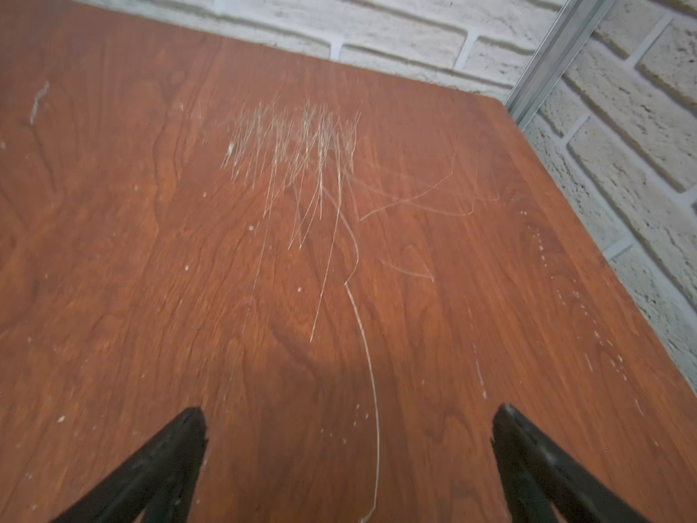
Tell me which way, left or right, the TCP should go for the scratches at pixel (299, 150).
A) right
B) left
B)
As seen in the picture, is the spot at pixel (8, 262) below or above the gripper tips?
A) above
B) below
A)
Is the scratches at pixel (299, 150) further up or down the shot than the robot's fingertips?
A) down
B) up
B)
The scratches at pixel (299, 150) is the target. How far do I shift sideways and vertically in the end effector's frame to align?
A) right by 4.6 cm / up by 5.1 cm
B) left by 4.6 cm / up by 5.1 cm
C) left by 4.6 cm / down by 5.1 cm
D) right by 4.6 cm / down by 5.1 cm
B)
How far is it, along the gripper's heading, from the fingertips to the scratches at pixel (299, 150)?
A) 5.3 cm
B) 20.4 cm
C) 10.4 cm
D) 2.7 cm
B)
